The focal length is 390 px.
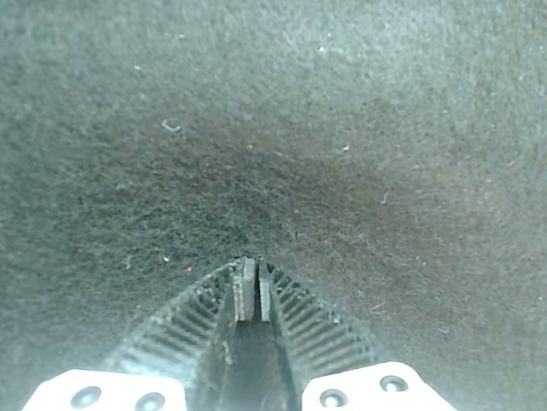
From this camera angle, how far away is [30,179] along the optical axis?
0.359 ft

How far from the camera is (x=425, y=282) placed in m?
0.112

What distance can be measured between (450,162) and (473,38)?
0.101ft

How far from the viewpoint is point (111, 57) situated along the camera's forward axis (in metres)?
0.105

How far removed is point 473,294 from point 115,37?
123 mm

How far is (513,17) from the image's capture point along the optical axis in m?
0.104

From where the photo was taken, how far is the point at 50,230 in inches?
4.37

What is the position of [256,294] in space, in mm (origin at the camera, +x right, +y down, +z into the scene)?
(-4, 29, 118)

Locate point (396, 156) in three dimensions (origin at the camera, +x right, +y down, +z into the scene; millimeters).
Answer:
(33, -11, 100)

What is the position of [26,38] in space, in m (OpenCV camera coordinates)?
(-0.063, -0.042, 0.101)

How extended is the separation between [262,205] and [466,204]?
0.057 meters

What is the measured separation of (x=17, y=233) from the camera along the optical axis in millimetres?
112

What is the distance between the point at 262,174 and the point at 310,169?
0.041 ft

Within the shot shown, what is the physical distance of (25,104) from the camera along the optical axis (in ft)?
0.353

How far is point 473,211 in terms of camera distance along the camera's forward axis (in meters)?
0.110

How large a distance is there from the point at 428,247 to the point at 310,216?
35 millimetres

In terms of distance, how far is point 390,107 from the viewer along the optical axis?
9.8cm

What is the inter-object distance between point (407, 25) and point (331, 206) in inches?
1.94
